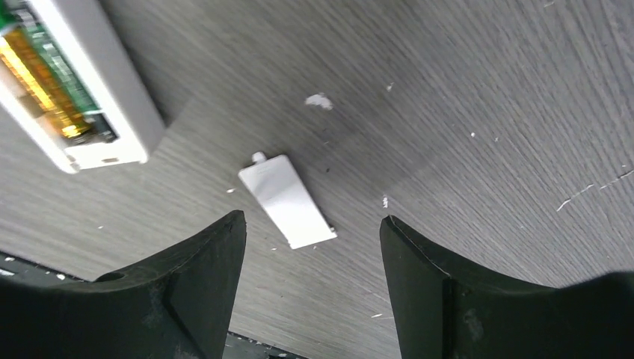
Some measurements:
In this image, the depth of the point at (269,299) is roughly 9 inches.
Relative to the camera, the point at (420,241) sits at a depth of 4 inches.
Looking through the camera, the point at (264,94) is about 5 inches away.
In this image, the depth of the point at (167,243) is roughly 7 inches.
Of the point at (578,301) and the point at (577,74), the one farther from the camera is the point at (577,74).
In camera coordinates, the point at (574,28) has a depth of 4 inches.
